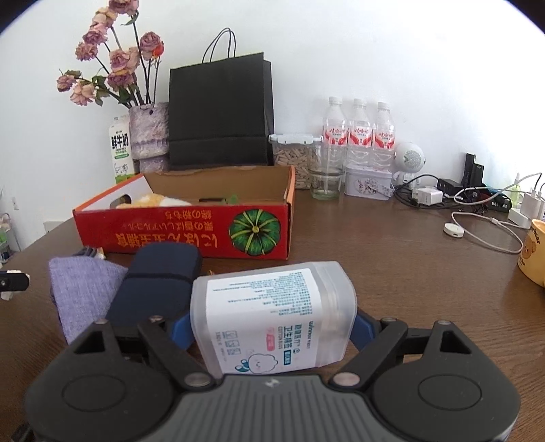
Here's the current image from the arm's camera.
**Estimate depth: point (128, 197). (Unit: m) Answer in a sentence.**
The estimated depth of point (128, 197) from the camera is 0.430m.

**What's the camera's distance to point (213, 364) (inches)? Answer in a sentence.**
From where the picture was taken, point (213, 364) is about 4.3in away.

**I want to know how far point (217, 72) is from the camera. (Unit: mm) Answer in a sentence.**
Seen from the camera, point (217, 72) lies at a depth of 477mm.

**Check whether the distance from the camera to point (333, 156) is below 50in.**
yes

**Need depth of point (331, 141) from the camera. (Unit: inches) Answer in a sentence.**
Relative to the camera, point (331, 141) sits at a depth of 21.8in.

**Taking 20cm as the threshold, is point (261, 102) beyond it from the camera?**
yes

